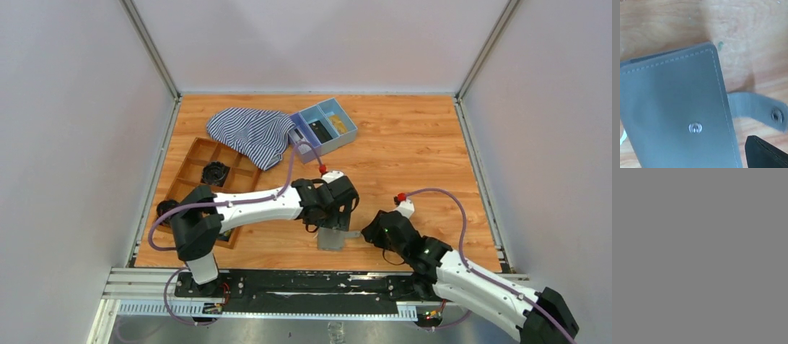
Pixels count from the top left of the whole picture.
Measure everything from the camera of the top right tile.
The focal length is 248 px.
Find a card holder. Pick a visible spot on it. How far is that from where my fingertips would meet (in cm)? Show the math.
Where the fingertips would meet: pixel (681, 140), depth: about 14.9 cm
Card holder: pixel (672, 119), depth: about 16.6 cm
Ahead = object depth - fingertip depth = 16.6 - 14.9 = 1.7 cm
Right of the fingertips: about -0.6 cm
Down from the fingertips: about -1.2 cm
Distance = sqrt(ahead^2 + right^2 + down^2) = sqrt(1.7^2 + (-0.6)^2 + (-1.2)^2) = 2.2 cm
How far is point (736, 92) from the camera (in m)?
0.186
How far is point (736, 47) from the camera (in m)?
0.171
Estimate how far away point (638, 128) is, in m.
0.170
